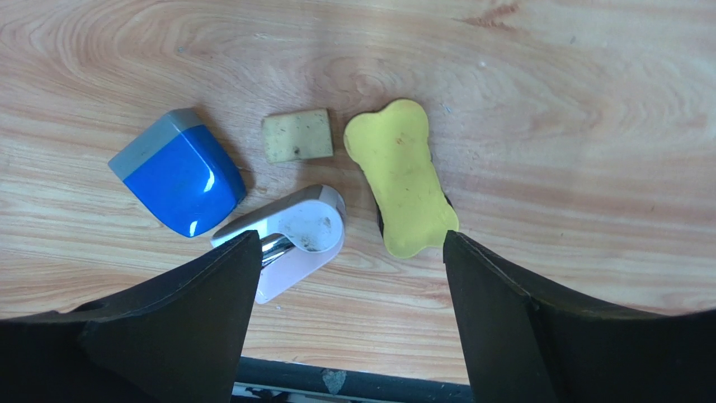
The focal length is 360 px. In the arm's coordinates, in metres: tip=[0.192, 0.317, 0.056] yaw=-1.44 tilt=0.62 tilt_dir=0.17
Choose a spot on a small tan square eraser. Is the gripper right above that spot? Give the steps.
Small tan square eraser: at (296, 135)
Going straight down, the gripper lands at: (355, 213)
Gap right in the image ≈ -0.027 m
Gap up in the image ≈ 0.042 m
Image right, in the arm's axes = (cos(yaw), sin(yaw)) = (cos(-1.44), sin(-1.44)) = (0.130, -0.991)
Image up, in the arm's axes = (-sin(yaw), cos(yaw)) = (0.991, 0.130)
Move = gap right * image right + gap up * image up = -0.027 * (0.130, -0.991) + 0.042 * (0.991, 0.130) = (0.038, 0.032) m
New position = tip + move = (0.192, 0.317) + (0.038, 0.032) = (0.230, 0.349) m
Length of the move = sqrt(0.038^2 + 0.032^2) = 0.050 m
Lined up (within 0.02 m)? 0.050 >= 0.02, so no
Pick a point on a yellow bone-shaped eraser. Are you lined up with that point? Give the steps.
Yellow bone-shaped eraser: at (403, 181)
Going straight down, the gripper lands at: (355, 213)
Gap right in the image ≈ 0.023 m
Gap up in the image ≈ 0.020 m
Image right, in the arm's axes = (cos(yaw), sin(yaw)) = (cos(-1.44), sin(-1.44)) = (0.130, -0.991)
Image up, in the arm's axes = (-sin(yaw), cos(yaw)) = (0.991, 0.130)
Move = gap right * image right + gap up * image up = 0.023 * (0.130, -0.991) + 0.020 * (0.991, 0.130) = (0.023, -0.020) m
New position = tip + move = (0.192, 0.317) + (0.023, -0.020) = (0.215, 0.297) m
Length of the move = sqrt(0.023^2 + (-0.020)^2) = 0.030 m
Lined up (within 0.02 m)? 0.030 >= 0.02, so no
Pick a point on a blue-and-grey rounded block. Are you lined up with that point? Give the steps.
Blue-and-grey rounded block: at (181, 172)
Going straight down, the gripper lands at: (355, 213)
Gap right in the image ≈ -0.078 m
Gap up in the image ≈ 0.026 m
Image right, in the arm's axes = (cos(yaw), sin(yaw)) = (cos(-1.44), sin(-1.44)) = (0.130, -0.991)
Image up, in the arm's axes = (-sin(yaw), cos(yaw)) = (0.991, 0.130)
Move = gap right * image right + gap up * image up = -0.078 * (0.130, -0.991) + 0.026 * (0.991, 0.130) = (0.016, 0.081) m
New position = tip + move = (0.192, 0.317) + (0.016, 0.081) = (0.208, 0.398) m
Length of the move = sqrt(0.016^2 + 0.081^2) = 0.083 m
Lined up (within 0.02 m)? 0.083 >= 0.02, so no
